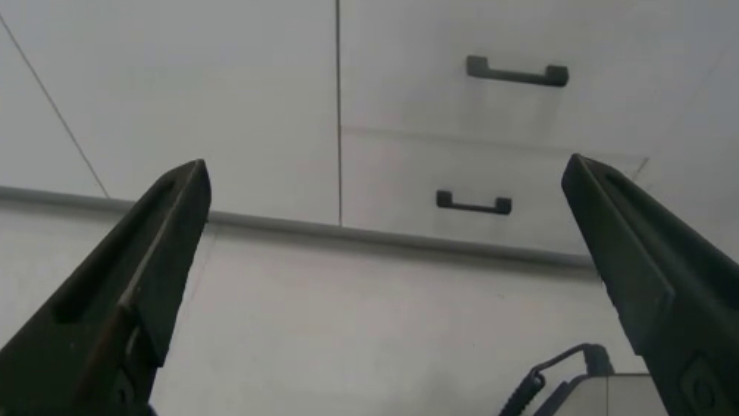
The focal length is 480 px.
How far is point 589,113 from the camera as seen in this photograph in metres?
0.532

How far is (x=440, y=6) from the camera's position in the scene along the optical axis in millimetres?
445

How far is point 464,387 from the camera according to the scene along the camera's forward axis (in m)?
0.723

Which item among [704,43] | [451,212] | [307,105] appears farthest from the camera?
[451,212]

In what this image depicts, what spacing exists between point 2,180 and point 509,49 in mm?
787

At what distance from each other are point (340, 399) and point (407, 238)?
28.3 centimetres

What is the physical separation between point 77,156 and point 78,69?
0.178 metres

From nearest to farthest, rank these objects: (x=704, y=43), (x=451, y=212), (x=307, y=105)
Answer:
(x=704, y=43) → (x=307, y=105) → (x=451, y=212)

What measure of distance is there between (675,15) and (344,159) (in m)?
0.379

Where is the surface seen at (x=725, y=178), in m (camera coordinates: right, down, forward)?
(0.435, -0.036, 0.598)

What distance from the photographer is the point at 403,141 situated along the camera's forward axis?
592 mm

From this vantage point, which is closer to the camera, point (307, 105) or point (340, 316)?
point (307, 105)

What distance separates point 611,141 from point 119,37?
0.564m

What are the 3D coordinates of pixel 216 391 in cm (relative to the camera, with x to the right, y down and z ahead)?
(-21.8, 26.1, 68.4)

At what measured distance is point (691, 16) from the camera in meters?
0.433

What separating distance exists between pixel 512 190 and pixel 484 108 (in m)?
0.152

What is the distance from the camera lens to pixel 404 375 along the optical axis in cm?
72.5

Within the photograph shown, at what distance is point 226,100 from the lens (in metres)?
0.566

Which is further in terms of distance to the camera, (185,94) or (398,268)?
(398,268)

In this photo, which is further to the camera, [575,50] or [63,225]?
[63,225]

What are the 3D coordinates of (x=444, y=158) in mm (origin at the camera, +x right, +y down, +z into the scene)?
(93, -63, 607)

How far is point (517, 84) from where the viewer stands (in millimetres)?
509

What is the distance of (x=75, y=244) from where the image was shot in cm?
80.9
